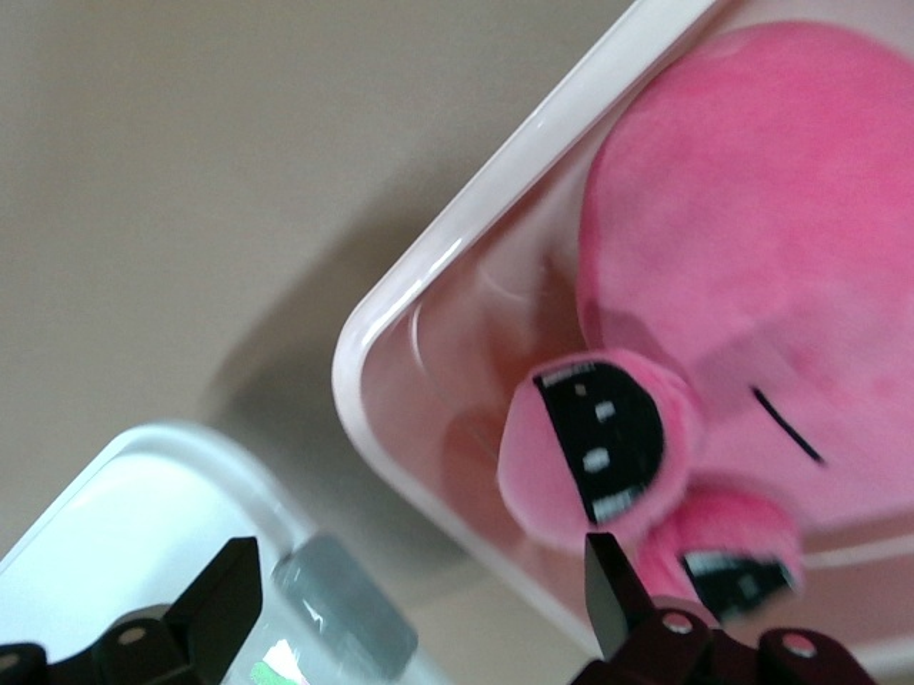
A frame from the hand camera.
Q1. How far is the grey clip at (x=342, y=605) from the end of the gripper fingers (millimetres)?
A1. 143

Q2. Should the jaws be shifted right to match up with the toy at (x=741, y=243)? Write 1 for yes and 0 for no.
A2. 1

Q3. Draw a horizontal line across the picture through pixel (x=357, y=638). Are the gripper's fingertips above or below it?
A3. above

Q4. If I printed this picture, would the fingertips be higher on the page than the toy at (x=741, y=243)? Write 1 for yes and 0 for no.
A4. 0

